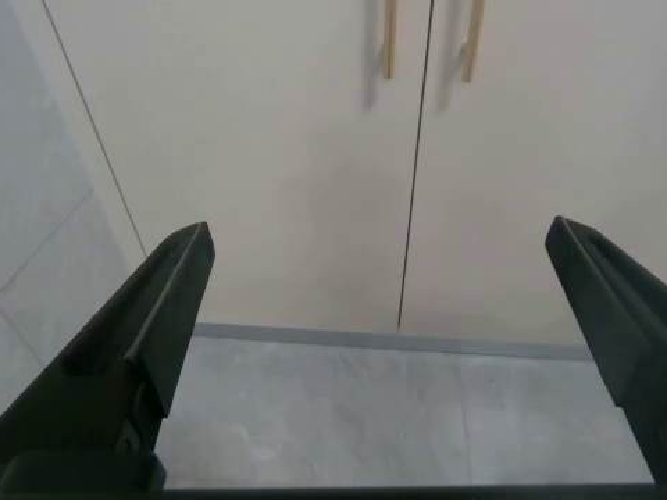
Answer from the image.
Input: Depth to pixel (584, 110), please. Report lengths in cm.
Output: It's about 48.2cm away.
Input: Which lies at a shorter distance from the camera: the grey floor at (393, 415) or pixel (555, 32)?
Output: Pixel (555, 32) sits closer.
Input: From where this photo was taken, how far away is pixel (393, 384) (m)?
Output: That's 0.825m.
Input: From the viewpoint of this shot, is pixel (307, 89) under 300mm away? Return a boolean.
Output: false
